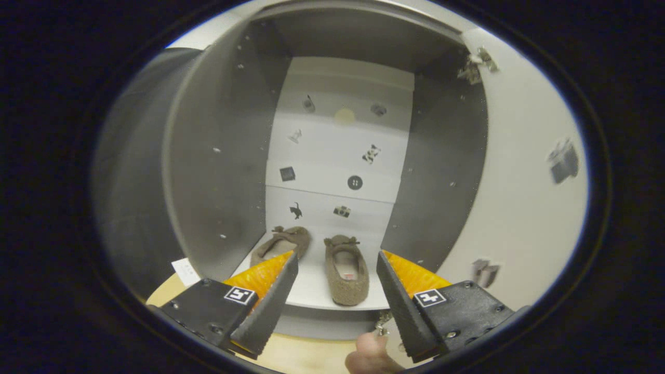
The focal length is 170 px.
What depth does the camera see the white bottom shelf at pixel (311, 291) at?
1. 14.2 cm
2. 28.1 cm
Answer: 2
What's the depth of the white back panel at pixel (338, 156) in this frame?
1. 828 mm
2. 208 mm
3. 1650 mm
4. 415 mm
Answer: 4
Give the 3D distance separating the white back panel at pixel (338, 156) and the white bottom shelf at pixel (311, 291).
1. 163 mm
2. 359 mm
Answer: 2
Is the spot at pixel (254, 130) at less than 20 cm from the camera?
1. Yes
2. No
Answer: 2
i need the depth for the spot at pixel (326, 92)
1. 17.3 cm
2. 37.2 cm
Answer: 2
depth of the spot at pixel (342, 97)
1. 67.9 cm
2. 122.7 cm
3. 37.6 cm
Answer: 3
